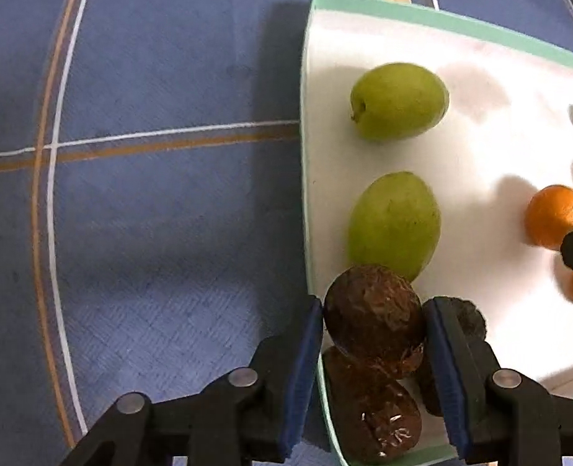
> How far off is the point at (113, 235) from whoever took this picture, in millimeters?
161
> From the camera, how far is the point at (550, 344), in millimeters?
173
> Given the point at (565, 432) and the point at (401, 311), return the one farther from the camera.
point at (401, 311)
> Does the gap between the lens and the point at (362, 84) exceed 80 millimetres?
yep
> Report the depth value at the point at (131, 178). (Unit: millimeters)
167
